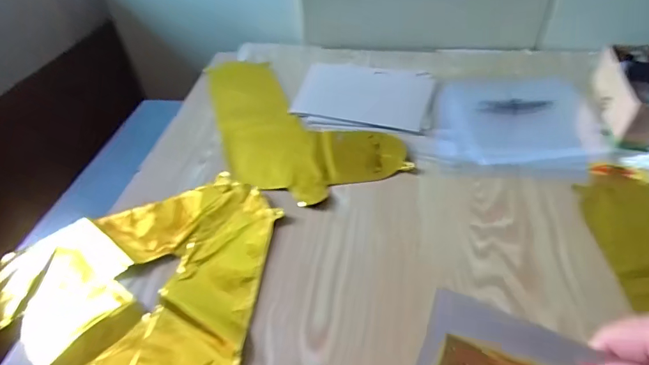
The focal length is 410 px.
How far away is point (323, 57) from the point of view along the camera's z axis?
2.732ft

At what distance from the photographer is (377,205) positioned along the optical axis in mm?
525

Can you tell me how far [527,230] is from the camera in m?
0.487

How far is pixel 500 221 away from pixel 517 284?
0.090 metres

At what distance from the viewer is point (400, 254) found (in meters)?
0.471

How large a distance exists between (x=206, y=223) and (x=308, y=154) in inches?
7.12

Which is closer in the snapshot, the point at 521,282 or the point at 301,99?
the point at 521,282

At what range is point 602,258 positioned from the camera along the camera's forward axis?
0.444 m

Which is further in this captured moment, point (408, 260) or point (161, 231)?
point (161, 231)

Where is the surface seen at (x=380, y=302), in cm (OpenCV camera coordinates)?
(5.8, 12.5, 42.9)

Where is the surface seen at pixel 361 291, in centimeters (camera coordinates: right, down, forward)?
(4.0, 11.6, 44.0)

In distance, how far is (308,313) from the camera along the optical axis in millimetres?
424

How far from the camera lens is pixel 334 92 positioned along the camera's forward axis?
72.0cm

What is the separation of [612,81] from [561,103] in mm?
75

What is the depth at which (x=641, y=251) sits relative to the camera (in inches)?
17.86

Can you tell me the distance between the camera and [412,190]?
0.539 m

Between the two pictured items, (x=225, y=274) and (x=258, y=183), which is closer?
(x=225, y=274)

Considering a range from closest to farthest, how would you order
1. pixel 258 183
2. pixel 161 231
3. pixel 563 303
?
pixel 563 303 < pixel 161 231 < pixel 258 183

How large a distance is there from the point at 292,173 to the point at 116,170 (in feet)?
1.097

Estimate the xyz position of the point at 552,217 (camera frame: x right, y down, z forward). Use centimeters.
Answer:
(27.4, 4.2, 49.7)

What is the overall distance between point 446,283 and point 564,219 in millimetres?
176

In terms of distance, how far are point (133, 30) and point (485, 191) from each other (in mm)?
1029

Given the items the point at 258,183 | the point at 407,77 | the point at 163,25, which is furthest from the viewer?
the point at 163,25
